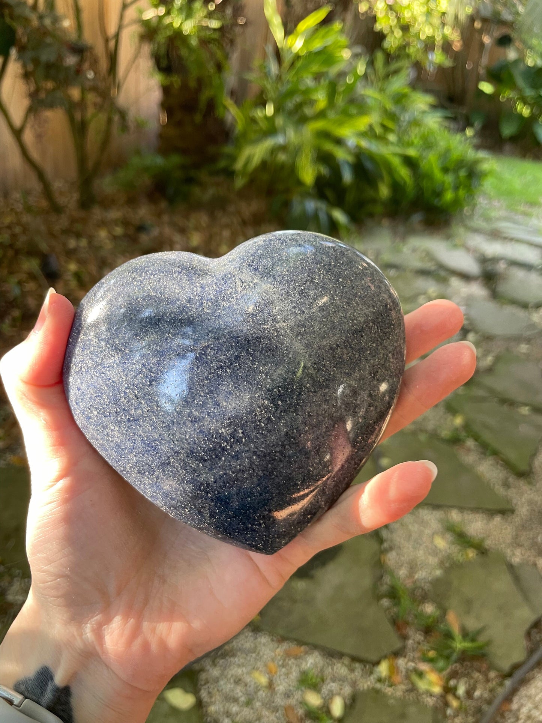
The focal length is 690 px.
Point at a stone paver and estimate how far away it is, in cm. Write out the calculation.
Location: (448, 475)
Edge pixels: (380, 445), (512, 508)
Size in the image = √((512 - 380)² + (508 - 445)²) = 146 px
Actual size ≈ 42.0 cm
Depth = focal length × actual size / size in the image = 690 × 42.0 / 146 = 198.5 cm
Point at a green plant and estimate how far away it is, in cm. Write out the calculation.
Location: (156, 176)
Edge pixels: (113, 173), (197, 179)
Size in the image = √((197 - 113)² + (179 - 173)²) = 84 px
Actual size ≈ 36.2 cm
Depth = focal length × actual size / size in the image = 690 × 36.2 / 84 = 297.4 cm
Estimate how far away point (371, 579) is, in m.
1.710
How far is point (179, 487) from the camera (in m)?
1.150
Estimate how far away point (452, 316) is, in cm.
147.0
